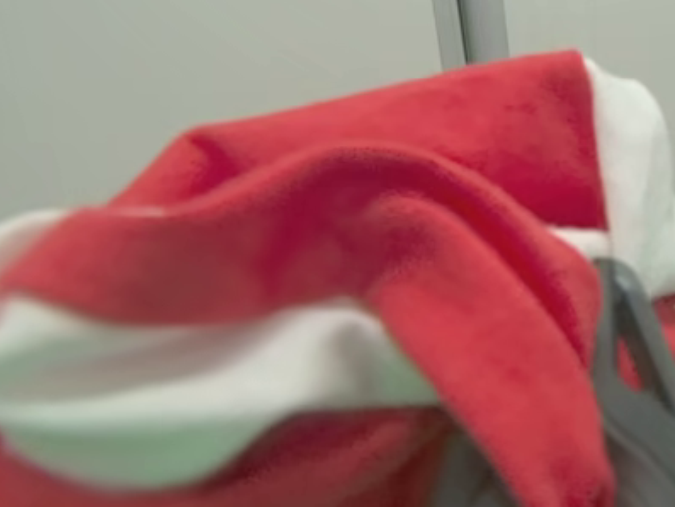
whether the spot at pixel [46, 34] is farther from the viewer than the spot at pixel [186, 232]
(Y/N) Y
In the actual world, the spot at pixel [186, 232] is how far from the spot at pixel [153, 269]? 5 mm
Which is nearer in depth, the spot at pixel [529, 184] or the spot at pixel [62, 82]? the spot at pixel [529, 184]
Say the depth of the spot at pixel [283, 179]. 85 mm
Which is the closer of the two, the spot at pixel [11, 96] or the spot at pixel [153, 269]? the spot at pixel [153, 269]
